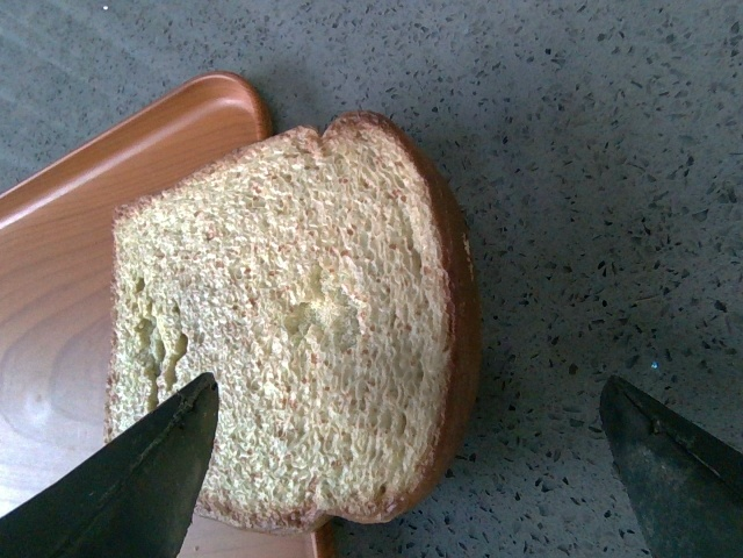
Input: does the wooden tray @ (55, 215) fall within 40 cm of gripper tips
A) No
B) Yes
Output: B) Yes
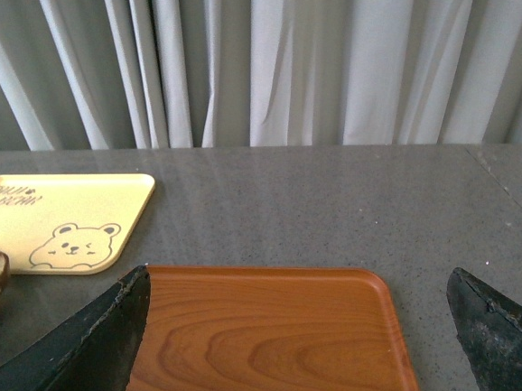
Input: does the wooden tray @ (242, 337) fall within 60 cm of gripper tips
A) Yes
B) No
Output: A) Yes
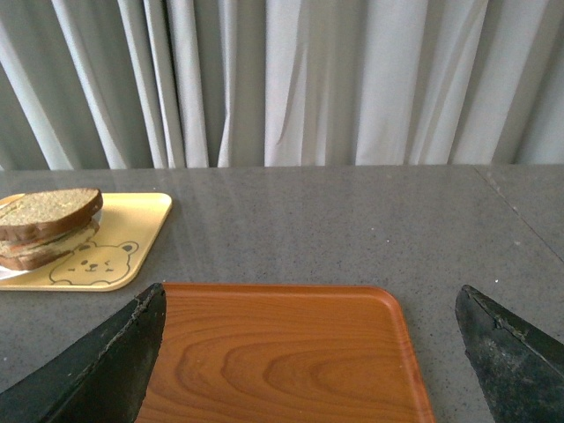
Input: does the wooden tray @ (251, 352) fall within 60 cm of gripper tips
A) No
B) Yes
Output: B) Yes
